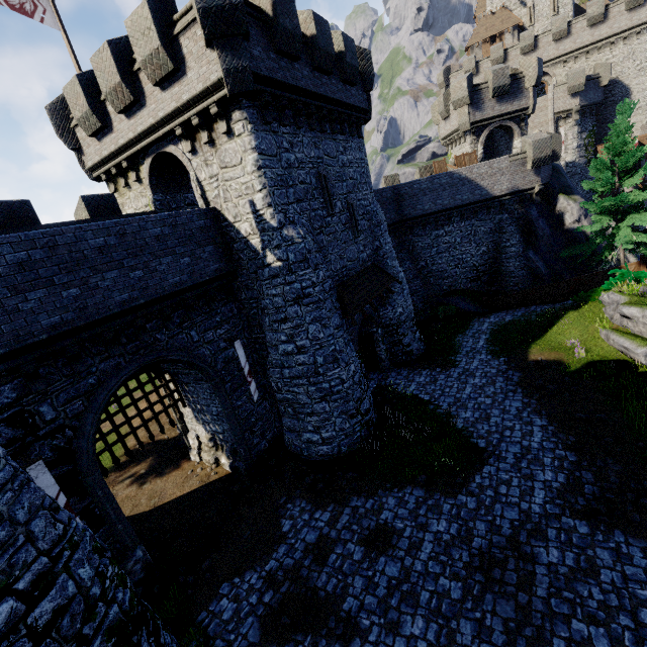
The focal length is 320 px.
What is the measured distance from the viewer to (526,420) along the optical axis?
12953 mm

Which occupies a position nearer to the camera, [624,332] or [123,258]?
[123,258]

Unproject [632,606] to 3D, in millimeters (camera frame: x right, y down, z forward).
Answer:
(6597, 6036, 6910)

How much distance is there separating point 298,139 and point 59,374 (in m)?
11.6

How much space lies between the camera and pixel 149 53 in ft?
34.6

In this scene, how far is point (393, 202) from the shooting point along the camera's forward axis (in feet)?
78.8

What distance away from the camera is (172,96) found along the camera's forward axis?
447 inches

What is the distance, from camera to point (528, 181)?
23984mm

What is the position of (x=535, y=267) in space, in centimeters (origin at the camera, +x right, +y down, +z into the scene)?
(1620, -429, 2475)

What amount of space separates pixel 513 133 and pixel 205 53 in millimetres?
27206

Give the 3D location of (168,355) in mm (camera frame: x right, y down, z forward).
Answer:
(-5434, 1115, 11328)

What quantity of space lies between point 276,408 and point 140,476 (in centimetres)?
784

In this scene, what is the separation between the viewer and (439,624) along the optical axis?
7.62 metres

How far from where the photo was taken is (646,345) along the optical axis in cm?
1346

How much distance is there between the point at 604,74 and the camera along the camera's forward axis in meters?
33.4

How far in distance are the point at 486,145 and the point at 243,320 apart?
99.5ft

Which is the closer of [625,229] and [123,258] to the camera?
[123,258]

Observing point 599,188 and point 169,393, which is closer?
point 169,393

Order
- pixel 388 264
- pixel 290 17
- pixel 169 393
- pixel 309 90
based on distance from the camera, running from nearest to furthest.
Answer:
pixel 290 17
pixel 309 90
pixel 169 393
pixel 388 264

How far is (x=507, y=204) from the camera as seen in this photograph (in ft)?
81.8

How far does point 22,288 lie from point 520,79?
34.1 m

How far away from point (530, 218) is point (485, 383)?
53.4 feet

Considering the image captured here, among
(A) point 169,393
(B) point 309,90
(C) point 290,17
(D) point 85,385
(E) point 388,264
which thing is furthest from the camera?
(E) point 388,264
